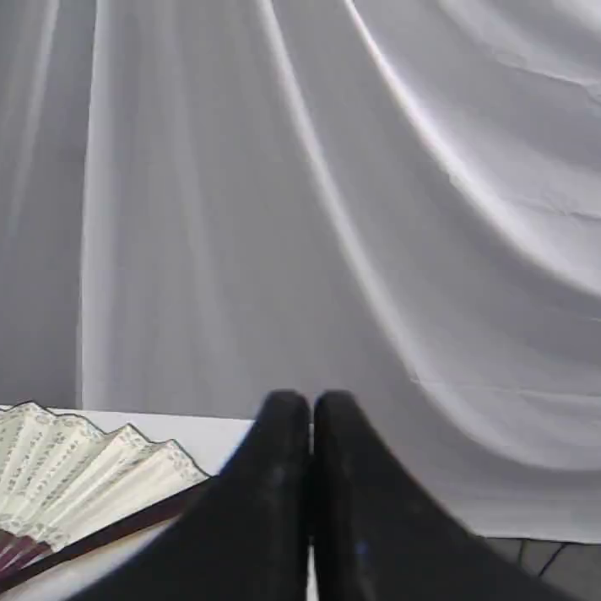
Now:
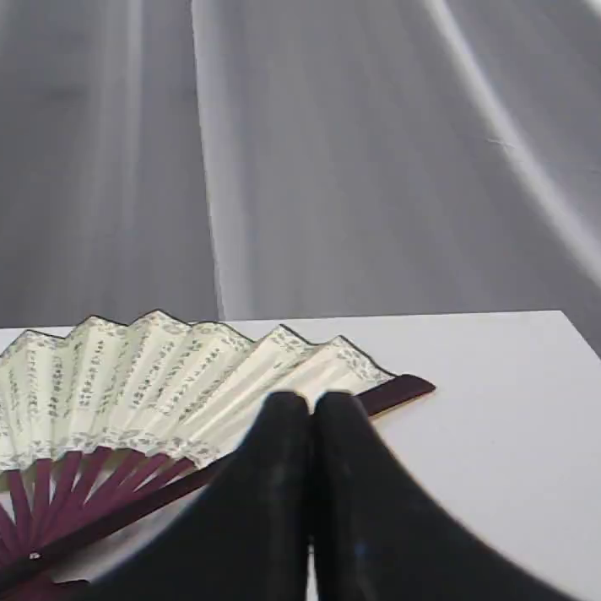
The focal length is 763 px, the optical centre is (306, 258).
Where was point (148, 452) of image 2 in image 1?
[17, 534]
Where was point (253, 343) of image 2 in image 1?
[105, 435]
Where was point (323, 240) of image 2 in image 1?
[182, 299]
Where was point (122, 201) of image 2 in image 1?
[1, 241]
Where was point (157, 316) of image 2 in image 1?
[31, 407]
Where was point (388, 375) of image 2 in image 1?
[203, 475]
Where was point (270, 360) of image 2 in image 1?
[116, 456]
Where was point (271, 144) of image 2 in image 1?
[146, 211]
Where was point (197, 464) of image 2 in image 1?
[53, 548]
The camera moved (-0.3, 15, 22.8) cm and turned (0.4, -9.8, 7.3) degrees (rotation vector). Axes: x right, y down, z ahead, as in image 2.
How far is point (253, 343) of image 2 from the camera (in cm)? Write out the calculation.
Match in image 1: (105, 435)
Lens distortion: small
With the camera's turn undone = (105, 435) rotated by (-0.4, 9.8, -7.3) degrees = (263, 451)
Shift in y = 451 − 343 = 108 px
Pixels from centre = 451 − 258 = 193 px
Depth = (focal length × move down − pixels from centre × move ahead) / shift = (763 × 15 − 193 × 22.8) / 108 = (11445 − 4400.4) / 108 = 7044.6 / 108 = 65.2 cm
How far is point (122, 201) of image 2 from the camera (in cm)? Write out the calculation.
Match in image 1: (1, 241)
Lens distortion: small
With the camera's turn undone = (1, 241) rotated by (-0.4, 9.8, -7.3) degrees = (144, 276)
Shift in y = 276 − 201 = 75 px
Pixels from centre = 276 − 258 = 18 px
Depth = (focal length × move down − pixels from centre × move ahead) / shift = (763 × 15 − 18 × 22.8) / 75 = (11445 − 410.4) / 75 = 11034.6 / 75 = 147.1 cm
